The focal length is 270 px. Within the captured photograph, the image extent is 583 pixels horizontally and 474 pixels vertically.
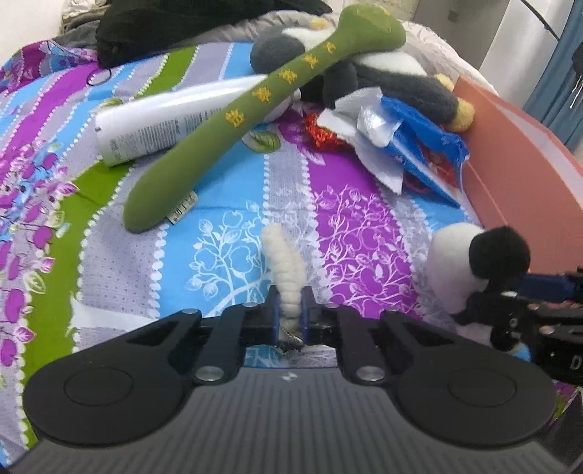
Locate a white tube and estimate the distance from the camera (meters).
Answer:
(168, 123), 0.227 meters

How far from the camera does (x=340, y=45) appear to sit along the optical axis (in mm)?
265

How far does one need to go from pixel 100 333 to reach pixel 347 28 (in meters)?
0.40

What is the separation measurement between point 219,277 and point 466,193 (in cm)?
31.7

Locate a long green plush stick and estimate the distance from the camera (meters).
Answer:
(254, 113), 0.222 meters

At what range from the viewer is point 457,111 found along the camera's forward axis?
10.91 inches

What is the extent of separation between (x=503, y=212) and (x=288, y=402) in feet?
1.03

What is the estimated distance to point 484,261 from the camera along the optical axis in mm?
122

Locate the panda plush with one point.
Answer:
(470, 269)

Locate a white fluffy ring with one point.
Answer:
(286, 269)

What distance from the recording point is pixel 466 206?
28.7cm

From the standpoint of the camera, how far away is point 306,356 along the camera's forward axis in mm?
153

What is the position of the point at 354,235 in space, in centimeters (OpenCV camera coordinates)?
(5.3, 0.5, 21.9)

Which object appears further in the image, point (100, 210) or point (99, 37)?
point (99, 37)

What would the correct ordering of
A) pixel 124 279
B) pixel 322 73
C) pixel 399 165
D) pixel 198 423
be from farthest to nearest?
pixel 322 73 > pixel 399 165 > pixel 124 279 > pixel 198 423

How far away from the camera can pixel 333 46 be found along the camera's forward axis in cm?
26.0

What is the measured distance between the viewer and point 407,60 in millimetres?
295

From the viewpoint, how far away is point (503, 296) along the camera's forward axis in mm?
112

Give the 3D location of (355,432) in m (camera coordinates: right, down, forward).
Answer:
(0.012, 0.038, 0.040)

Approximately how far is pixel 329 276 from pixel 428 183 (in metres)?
0.17

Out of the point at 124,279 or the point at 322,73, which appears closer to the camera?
the point at 124,279
